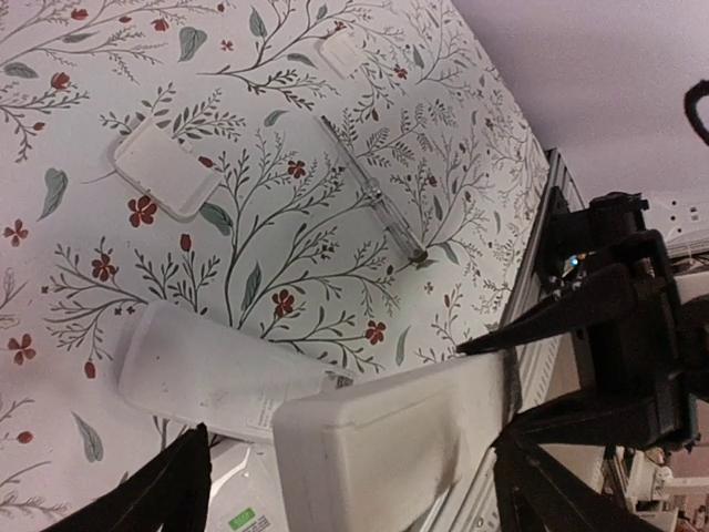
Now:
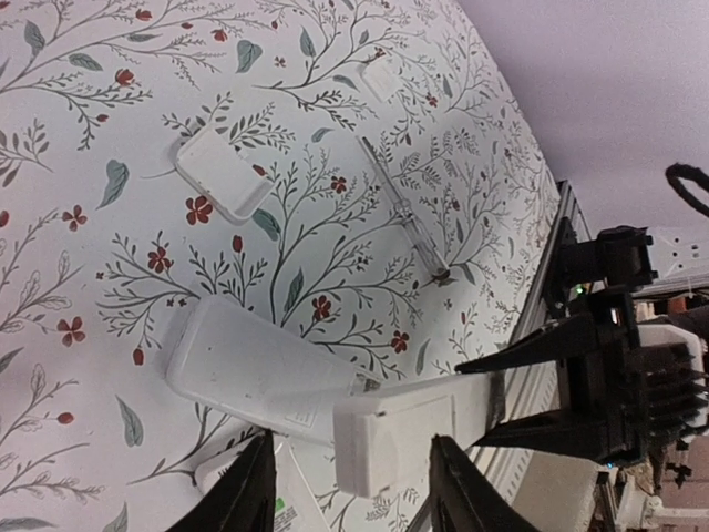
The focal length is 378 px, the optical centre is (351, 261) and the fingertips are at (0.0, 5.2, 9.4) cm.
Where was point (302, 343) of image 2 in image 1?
[259, 344]
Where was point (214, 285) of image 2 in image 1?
[163, 289]
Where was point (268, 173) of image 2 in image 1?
[216, 164]
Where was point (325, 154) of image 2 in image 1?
[279, 138]
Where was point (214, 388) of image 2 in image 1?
[166, 399]
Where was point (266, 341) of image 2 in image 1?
[218, 346]
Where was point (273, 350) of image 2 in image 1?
[226, 355]
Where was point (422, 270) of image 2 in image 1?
[397, 254]
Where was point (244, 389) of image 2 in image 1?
[198, 398]
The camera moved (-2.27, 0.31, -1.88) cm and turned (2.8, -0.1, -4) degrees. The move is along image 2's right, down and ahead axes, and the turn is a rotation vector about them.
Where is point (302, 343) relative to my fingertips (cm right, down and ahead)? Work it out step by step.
Same point in image 1: (259, 344)
Lens distortion: small
With the camera's turn undone = (259, 344) rotated by (-2.8, 0.1, 4) degrees = (252, 357)
Parallax in x = 252 - 302 = -50 px
Pixels from centre = 252 - 351 = -99 px
Depth = (focal length * move right - pixels from centre * move ahead) / parallax = (378 * (-2.27) - (-99) * (-1.88)) / (-50) = (-858.06 - 186.12) / (-50) = -1044.18 / (-50) = 20.9 cm
Right of the camera = (x - centre x) * depth / focal length = (302 - 351) * 20.9 / 378 = -2.7 cm
Down from the camera = (y - centre y) * depth / focal length = (343 - 261) * 20.9 / 378 = 4.5 cm
Offset = (right, down, depth) - fingertips = (-2.7, 4.5, 20.9) - (0.0, 5.2, 9.4) = (-2.7, -0.7, 11.5) cm
Between the fingers? no
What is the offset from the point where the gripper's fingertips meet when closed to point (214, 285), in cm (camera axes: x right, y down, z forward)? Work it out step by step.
Same point in image 1: (163, 289)
Lens distortion: too large to triangulate
Depth ~ 19.4 cm
Right of the camera ~ -7.4 cm
Down from the camera ~ 1.3 cm
Offset = (right, down, depth) - fingertips = (-7.4, 1.3, 19.4) - (0.0, 5.2, 9.4) = (-7.4, -3.9, 10.0) cm
Between the fingers? no
